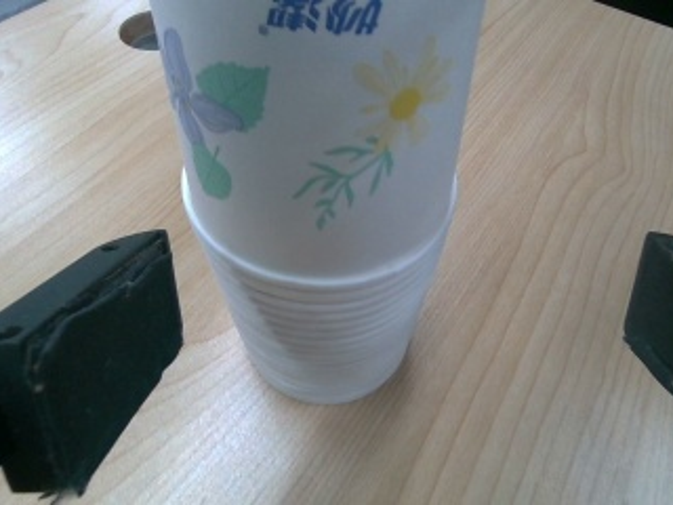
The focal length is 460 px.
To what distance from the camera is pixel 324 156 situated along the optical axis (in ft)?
0.25

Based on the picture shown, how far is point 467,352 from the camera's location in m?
0.20

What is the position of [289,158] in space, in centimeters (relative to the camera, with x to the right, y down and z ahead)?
(-0.8, -1.6, 7.8)

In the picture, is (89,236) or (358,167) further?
(89,236)

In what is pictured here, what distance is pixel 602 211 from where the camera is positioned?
0.798 feet

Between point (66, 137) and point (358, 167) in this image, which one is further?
point (66, 137)

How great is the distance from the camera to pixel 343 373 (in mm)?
155

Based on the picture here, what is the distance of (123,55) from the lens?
30.9cm

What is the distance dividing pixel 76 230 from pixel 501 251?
0.21 meters

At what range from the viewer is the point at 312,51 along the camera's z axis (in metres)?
0.06

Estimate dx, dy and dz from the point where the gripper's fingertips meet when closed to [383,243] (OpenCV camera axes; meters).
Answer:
(-0.009, -0.004, -0.012)

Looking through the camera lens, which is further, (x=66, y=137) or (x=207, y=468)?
(x=66, y=137)

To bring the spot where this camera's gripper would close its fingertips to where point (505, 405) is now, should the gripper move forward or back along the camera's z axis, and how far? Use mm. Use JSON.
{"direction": "forward", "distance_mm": 74}

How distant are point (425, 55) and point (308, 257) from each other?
1.86 inches

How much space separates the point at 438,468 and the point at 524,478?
34 mm

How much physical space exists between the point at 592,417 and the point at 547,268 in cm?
7.3

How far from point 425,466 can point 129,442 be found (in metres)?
0.11

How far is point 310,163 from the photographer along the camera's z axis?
0.08 meters

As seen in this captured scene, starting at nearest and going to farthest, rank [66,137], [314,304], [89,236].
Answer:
[314,304]
[89,236]
[66,137]

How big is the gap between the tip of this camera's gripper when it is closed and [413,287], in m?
0.02

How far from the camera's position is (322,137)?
0.07 m

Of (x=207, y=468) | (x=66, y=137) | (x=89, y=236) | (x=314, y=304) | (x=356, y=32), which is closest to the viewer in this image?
(x=356, y=32)

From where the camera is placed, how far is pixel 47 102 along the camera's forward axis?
283mm

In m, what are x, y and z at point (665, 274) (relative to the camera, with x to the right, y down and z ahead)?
(0.056, 0.004, 0.073)

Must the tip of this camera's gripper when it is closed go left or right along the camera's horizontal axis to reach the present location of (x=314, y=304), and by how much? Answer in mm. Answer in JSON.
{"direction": "left", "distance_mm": 24}

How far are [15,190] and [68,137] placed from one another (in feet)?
0.14

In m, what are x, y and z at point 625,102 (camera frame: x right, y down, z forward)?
(0.199, -0.104, 0.296)
